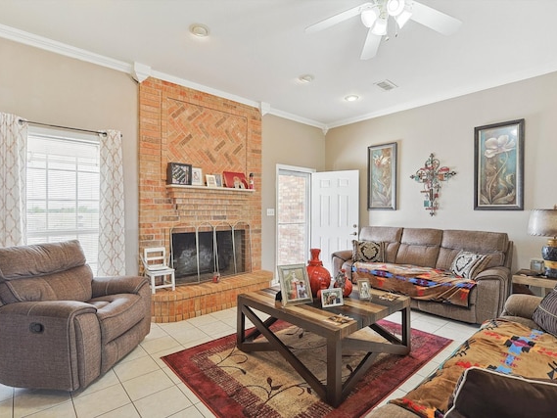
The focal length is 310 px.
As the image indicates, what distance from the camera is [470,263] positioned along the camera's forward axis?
11.2 feet

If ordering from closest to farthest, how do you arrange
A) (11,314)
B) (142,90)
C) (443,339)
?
1. (11,314)
2. (443,339)
3. (142,90)

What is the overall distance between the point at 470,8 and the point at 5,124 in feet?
13.0

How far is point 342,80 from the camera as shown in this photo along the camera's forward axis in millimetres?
3798

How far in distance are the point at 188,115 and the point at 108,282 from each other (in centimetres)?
222

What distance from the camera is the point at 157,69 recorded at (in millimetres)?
3567

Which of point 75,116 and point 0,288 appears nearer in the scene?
point 0,288

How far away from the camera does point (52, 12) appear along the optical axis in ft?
8.31

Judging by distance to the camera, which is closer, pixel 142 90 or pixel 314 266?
pixel 314 266

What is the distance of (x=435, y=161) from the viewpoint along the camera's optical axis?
4.35 meters

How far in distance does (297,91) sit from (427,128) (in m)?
1.94

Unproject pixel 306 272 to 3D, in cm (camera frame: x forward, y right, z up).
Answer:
(249, 23, -51)

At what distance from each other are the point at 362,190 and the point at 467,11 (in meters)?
3.03

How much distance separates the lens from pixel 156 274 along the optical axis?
11.1 ft

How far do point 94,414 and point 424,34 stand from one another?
376 centimetres

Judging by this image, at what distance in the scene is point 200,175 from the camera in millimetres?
3996

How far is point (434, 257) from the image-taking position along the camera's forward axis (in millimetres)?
4016

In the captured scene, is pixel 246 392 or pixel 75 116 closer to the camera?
pixel 246 392

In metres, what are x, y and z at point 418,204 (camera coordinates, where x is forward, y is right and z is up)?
(4.52, 2.03, 0.07)

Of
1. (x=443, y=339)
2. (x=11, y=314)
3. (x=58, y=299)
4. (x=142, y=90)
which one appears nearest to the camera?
(x=11, y=314)

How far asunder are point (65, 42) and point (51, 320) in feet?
8.55

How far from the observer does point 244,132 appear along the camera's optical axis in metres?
4.55

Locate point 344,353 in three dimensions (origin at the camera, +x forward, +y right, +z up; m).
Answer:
(2.53, 0.53, -1.18)
